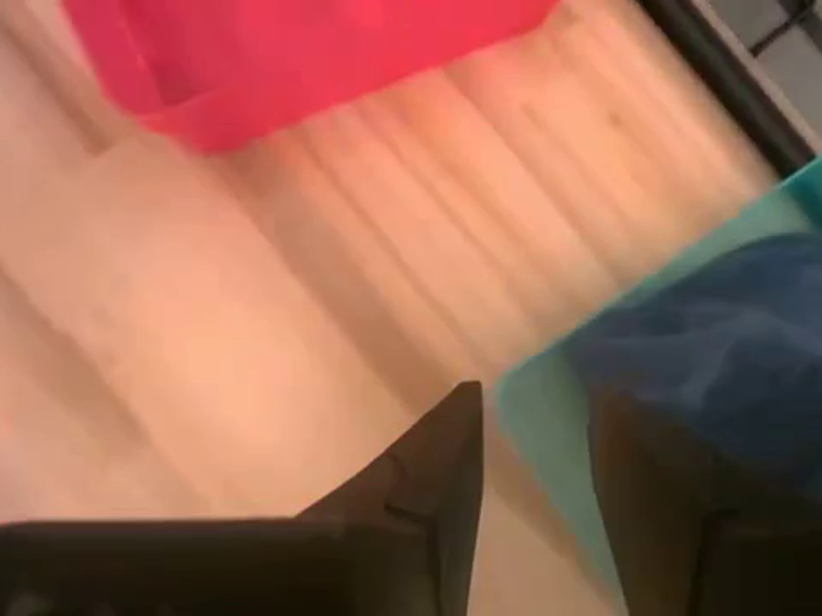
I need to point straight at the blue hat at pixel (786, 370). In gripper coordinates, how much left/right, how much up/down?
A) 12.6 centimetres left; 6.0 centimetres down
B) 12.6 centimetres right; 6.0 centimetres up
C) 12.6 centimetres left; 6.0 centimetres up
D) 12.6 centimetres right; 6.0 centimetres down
D) 12.6 centimetres right; 6.0 centimetres down
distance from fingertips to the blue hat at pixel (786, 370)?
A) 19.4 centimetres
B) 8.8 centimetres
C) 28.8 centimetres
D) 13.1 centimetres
A) 19.4 centimetres
